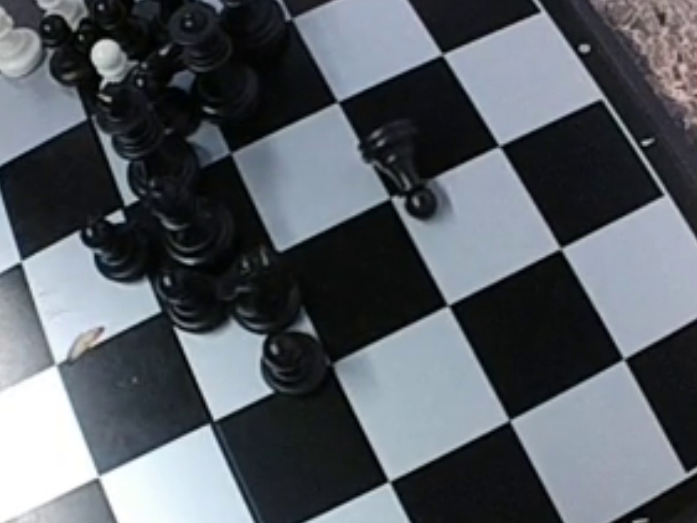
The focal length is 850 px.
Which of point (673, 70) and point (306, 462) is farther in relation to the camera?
point (673, 70)

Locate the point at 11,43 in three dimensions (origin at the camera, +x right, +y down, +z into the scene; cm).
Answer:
(-10.1, -6.5, 23.4)

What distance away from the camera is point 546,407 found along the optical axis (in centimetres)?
19.4

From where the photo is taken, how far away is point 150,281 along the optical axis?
21.4 centimetres

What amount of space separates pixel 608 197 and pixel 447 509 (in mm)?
87

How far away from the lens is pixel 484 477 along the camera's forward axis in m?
0.190

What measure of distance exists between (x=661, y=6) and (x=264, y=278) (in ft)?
0.489

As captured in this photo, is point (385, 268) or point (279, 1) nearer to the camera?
point (385, 268)

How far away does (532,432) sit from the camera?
192 mm

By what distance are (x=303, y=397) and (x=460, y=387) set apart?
0.037 metres

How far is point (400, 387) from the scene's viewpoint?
199 millimetres

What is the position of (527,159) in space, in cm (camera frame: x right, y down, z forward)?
(4.6, -2.6, 21.4)

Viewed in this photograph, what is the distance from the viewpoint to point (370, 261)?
20.9cm

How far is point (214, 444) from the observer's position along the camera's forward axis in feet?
0.654

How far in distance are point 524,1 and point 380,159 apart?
0.223 ft

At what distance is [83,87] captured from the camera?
0.772 ft

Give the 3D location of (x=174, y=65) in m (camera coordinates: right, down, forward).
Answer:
(-0.046, -0.051, 0.217)

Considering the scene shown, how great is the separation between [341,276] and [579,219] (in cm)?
6.1

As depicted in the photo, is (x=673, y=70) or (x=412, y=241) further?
(x=673, y=70)

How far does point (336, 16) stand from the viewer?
0.765 feet

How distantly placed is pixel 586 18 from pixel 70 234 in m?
0.153
